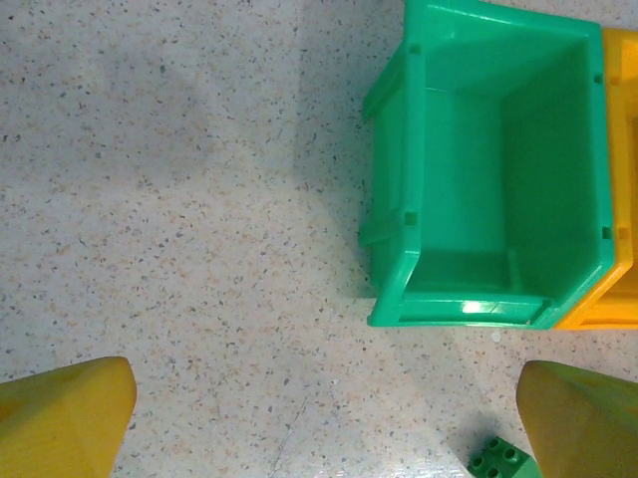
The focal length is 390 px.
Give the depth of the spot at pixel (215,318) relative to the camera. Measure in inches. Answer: 9.4 inches.
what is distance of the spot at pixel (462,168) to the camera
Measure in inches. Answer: 11.1 inches.
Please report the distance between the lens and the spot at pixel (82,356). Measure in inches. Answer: 8.8 inches.
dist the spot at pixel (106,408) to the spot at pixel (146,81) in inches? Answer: 8.9 inches.
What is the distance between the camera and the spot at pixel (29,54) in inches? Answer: 9.3 inches.
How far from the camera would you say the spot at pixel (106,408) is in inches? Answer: 3.3 inches.
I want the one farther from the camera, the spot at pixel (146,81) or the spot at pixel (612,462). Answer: The spot at pixel (146,81).
